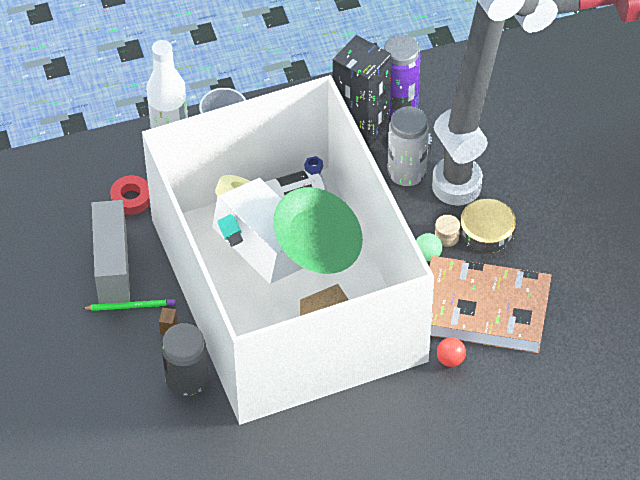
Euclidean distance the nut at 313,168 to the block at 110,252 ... 0.3 metres.
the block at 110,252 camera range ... 3.2 metres.
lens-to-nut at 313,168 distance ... 3.3 metres.
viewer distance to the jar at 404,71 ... 3.4 metres.
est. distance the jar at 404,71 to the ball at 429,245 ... 0.3 metres.
